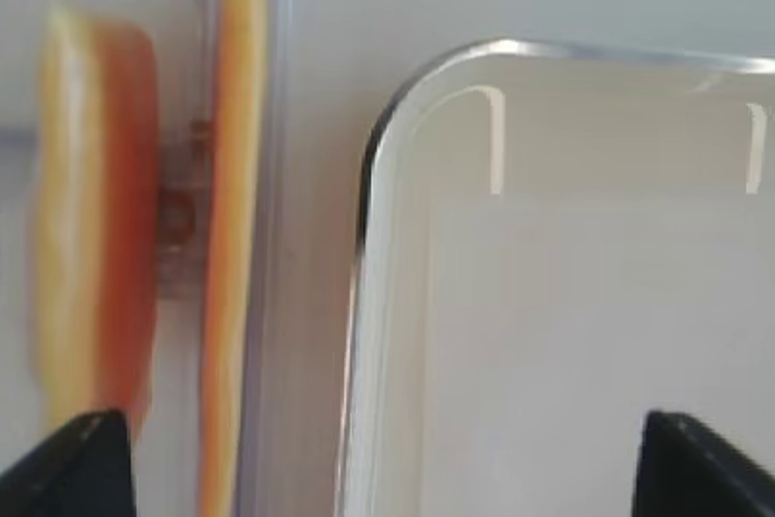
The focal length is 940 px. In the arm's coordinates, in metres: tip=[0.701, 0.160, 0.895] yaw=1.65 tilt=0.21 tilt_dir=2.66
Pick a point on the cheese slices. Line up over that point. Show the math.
Cheese slices: at (97, 254)
Where the gripper would land: (328, 264)
Offset right in the image ≈ -0.037 m
Offset up in the image ≈ 0.023 m
Image right, in the arm's axes = (cos(yaw), sin(yaw)) = (cos(1.65), sin(1.65)) = (-0.079, 0.997)
Image up, in the arm's axes = (-sin(yaw), cos(yaw)) = (-0.997, -0.079)
Move = offset right × image right + offset up × image up = -0.037 × (-0.079, 0.997) + 0.023 × (-0.997, -0.079) = (-0.020, -0.039) m
Target = tip + move = (0.701, 0.160) + (-0.020, -0.039) = (0.681, 0.121) m
Length of the move = √((-0.020)² + (-0.039)²) = 0.044 m
Lined up before moving (within 0.02 m)? 0.044 ≥ 0.02, so no
